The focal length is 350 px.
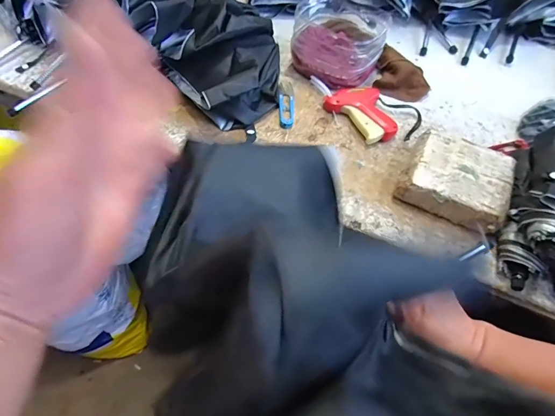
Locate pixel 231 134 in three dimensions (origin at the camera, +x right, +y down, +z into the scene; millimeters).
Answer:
(-76, -122, 580)

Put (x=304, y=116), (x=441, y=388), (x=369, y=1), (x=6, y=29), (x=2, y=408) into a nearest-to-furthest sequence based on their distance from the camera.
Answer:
(x=2, y=408) → (x=441, y=388) → (x=304, y=116) → (x=6, y=29) → (x=369, y=1)

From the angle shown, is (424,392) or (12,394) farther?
(424,392)

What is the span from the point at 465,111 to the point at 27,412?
1.351 m

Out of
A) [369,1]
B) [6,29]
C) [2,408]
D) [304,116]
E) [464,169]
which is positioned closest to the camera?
[2,408]

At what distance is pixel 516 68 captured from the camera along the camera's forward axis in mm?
736

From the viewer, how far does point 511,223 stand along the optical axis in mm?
461

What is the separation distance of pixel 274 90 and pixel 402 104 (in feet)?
0.770

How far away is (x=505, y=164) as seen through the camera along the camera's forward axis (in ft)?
1.664

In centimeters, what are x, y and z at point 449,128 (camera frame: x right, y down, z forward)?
(30.1, -13.9, 61.6)

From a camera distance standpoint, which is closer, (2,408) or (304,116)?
(2,408)

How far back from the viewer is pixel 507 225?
466 millimetres

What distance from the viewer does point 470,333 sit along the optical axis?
0.978 ft

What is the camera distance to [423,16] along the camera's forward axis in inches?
31.05

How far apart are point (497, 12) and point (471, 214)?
0.543 m

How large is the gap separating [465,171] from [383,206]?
12.2cm

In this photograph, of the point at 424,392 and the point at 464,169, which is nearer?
the point at 424,392

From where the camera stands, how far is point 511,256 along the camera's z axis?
0.443 metres

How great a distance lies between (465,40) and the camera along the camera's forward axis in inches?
30.55

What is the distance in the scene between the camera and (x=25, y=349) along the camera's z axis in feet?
0.487

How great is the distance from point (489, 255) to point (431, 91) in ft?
1.104

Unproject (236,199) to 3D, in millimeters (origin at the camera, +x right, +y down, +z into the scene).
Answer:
(-27, -6, 234)

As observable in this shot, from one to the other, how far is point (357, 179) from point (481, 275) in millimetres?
210
